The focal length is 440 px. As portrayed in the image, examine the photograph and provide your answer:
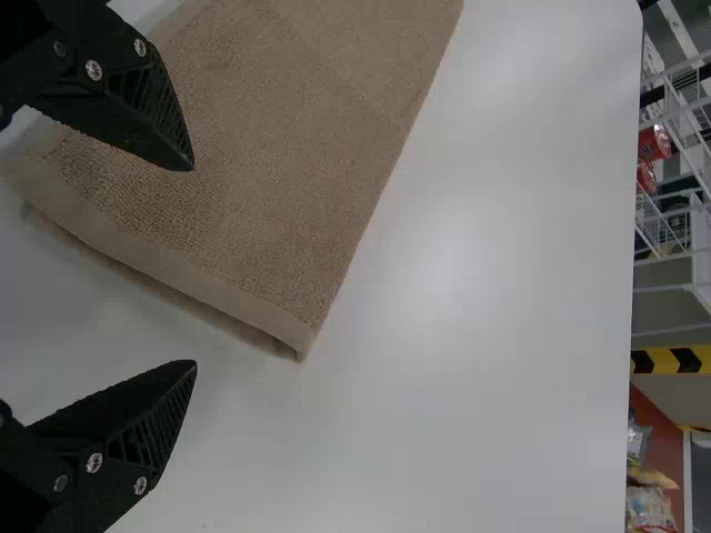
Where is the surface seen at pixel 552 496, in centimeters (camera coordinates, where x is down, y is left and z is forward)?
(20.3, -16.7, 37.6)

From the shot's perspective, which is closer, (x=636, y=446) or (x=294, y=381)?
(x=294, y=381)

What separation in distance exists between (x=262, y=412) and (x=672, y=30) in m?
6.00

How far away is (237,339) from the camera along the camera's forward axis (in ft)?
0.79

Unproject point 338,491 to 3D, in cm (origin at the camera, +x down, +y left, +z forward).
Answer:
(13.5, 1.3, 25.7)

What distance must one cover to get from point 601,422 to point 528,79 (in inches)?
15.61

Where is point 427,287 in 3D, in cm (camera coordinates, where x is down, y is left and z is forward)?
(1.8, -5.1, 33.6)

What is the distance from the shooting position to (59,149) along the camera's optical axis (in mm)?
209

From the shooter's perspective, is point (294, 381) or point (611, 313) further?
point (611, 313)

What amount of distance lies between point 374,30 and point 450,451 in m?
0.34

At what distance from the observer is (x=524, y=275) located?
0.42 metres

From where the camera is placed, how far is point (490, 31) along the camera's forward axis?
1.614ft

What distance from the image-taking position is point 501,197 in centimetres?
42.6

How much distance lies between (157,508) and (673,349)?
2.43m

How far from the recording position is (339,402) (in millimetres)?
270

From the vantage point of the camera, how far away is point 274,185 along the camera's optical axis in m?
0.28

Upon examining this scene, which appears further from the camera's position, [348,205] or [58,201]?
[348,205]

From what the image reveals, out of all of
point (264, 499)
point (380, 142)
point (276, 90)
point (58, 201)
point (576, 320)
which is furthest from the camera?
point (576, 320)

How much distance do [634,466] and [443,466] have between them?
72.03 inches

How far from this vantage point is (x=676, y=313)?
2.07 meters

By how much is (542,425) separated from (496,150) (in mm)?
266

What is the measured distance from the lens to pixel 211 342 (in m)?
0.23

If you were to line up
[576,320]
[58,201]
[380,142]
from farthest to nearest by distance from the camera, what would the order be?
[576,320] → [380,142] → [58,201]
